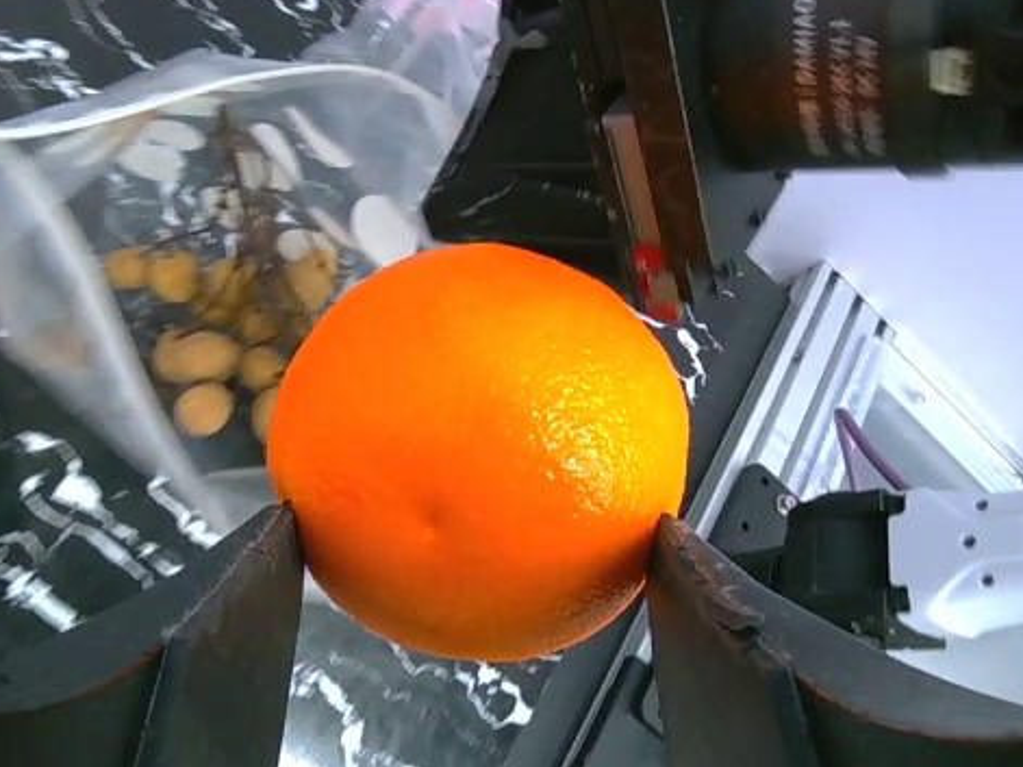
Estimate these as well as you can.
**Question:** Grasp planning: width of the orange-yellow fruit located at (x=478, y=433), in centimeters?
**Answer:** 6.6 cm.

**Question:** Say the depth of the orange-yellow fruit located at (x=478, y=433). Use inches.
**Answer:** 5.0 in.

